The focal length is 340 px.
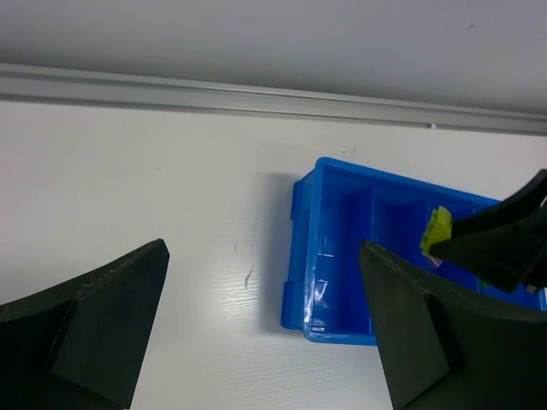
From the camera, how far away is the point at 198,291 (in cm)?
38.3

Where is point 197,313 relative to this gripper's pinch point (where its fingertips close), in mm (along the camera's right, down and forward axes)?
(-83, 104, 228)

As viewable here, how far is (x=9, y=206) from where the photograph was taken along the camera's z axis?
1.109 ft

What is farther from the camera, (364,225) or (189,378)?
(364,225)

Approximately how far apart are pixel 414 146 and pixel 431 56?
0.147 metres

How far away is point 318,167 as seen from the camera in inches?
14.72

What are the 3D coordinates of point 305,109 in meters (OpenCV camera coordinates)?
(0.042, -0.138, 0.484)

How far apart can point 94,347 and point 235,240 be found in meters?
0.320

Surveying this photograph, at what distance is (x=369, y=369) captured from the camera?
42.8cm

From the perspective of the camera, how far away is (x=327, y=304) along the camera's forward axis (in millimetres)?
427

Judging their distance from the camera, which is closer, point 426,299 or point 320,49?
point 426,299

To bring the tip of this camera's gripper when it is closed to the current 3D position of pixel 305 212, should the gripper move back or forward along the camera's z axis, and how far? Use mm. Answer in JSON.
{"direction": "forward", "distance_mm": 243}

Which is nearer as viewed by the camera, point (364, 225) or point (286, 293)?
point (286, 293)

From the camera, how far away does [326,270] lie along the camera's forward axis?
0.438 m

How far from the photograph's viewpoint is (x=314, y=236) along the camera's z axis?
0.357 meters

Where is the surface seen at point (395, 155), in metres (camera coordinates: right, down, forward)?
(0.186, -0.079, 0.524)

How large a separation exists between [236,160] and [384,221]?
227 millimetres

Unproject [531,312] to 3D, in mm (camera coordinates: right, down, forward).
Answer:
(51, 21, 66)

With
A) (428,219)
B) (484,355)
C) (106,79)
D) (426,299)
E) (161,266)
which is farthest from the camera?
(428,219)

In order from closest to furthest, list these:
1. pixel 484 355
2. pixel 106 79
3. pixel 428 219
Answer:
pixel 484 355, pixel 106 79, pixel 428 219

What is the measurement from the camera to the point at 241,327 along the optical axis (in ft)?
1.277

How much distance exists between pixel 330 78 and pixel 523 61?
0.891 ft

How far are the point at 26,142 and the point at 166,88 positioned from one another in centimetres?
16.6

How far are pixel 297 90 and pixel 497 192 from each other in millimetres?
395

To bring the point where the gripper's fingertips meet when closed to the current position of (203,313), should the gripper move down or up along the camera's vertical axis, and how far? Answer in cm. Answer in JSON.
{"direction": "down", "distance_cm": 10.5}

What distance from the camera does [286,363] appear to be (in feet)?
1.300

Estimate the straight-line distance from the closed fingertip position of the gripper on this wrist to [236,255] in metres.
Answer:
0.265
